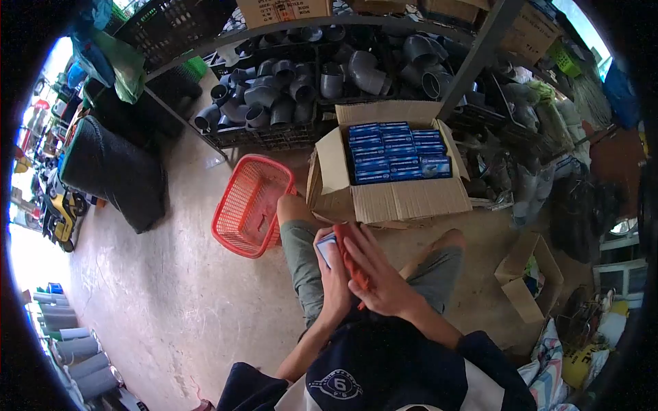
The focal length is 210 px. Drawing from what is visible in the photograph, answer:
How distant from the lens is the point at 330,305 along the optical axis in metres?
0.324

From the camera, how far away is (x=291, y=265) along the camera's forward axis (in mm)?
544

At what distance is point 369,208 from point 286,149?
669mm

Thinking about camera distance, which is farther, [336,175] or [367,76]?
[367,76]

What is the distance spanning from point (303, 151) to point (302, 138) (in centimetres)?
10.5

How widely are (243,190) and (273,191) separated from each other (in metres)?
0.184

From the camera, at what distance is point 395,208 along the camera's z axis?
52.1 centimetres

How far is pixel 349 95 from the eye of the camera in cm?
83.0

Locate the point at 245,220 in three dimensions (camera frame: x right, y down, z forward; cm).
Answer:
(-48.7, 6.1, 109.5)

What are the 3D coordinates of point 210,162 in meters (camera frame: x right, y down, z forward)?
(-0.825, -0.315, 1.218)

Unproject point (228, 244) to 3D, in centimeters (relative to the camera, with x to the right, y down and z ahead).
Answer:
(-47.4, 15.9, 85.9)

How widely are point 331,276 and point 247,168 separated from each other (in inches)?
34.09

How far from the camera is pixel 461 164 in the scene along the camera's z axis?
0.585m

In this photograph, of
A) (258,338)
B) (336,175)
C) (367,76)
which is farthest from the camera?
(258,338)

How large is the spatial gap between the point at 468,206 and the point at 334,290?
42.9cm

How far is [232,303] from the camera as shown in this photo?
1005 millimetres

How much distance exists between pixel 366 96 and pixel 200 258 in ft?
4.181

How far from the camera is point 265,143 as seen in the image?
0.974 meters

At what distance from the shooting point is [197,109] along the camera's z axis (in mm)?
1316

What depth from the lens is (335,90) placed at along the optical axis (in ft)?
2.653

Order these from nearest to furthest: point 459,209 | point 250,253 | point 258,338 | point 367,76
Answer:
point 459,209
point 367,76
point 250,253
point 258,338

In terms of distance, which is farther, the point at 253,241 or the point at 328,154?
the point at 253,241

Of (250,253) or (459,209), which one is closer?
(459,209)
